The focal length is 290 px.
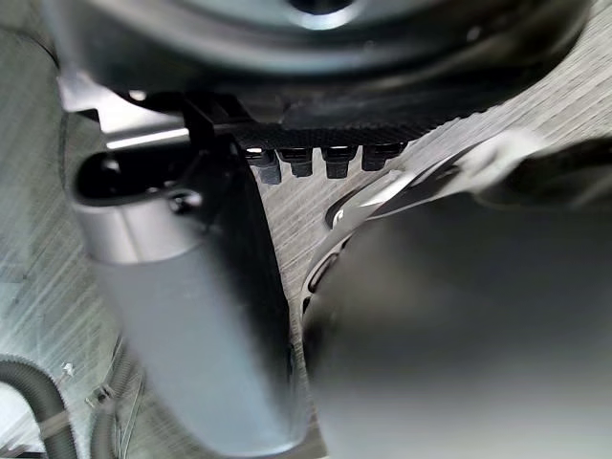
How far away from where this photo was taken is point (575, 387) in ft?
0.264

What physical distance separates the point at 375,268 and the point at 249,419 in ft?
0.238

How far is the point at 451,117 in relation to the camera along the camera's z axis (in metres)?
0.062

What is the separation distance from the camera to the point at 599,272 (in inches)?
3.84

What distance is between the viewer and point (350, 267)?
0.447ft

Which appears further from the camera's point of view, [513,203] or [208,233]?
[513,203]

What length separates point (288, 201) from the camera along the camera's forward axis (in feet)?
2.330

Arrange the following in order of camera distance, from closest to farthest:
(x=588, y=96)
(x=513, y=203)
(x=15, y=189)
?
(x=513, y=203) → (x=588, y=96) → (x=15, y=189)

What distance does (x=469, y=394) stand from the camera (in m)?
0.098

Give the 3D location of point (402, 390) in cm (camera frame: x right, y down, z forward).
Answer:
(3.5, 6.0, 11.2)

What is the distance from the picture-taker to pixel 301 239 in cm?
72.1

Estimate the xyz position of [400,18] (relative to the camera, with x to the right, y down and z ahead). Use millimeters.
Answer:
(13, -31, 41)

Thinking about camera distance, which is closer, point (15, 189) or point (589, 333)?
point (589, 333)

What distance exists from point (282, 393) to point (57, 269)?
1247 millimetres

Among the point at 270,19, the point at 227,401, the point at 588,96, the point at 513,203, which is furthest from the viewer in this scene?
the point at 588,96

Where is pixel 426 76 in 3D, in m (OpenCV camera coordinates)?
(0.019, -0.026, 0.048)

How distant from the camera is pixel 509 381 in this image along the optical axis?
0.305ft

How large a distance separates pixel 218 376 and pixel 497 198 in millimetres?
119

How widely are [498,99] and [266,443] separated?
0.331 ft

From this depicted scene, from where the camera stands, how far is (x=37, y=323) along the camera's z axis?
3.523ft

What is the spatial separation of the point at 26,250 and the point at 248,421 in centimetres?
136.5

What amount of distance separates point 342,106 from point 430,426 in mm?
107

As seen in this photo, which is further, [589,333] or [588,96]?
[588,96]
